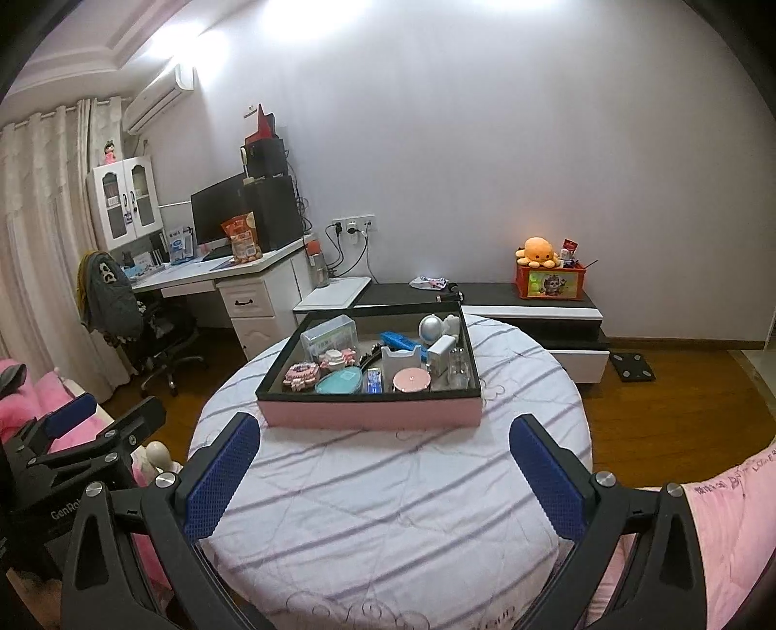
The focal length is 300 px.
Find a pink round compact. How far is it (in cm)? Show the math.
Location: (413, 379)
Endpoints: (393, 380), (430, 380)
Size in the image = 430 - 393 = 37 px
Physical size ≈ 4.3 cm
Depth = focal length × physical size / size in the image = 300 × 4.3 / 37 = 34.9 cm
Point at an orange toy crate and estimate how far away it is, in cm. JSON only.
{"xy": [540, 283], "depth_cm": 122.8}
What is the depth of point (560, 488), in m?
0.069
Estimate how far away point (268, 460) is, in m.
0.322
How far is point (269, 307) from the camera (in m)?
1.301
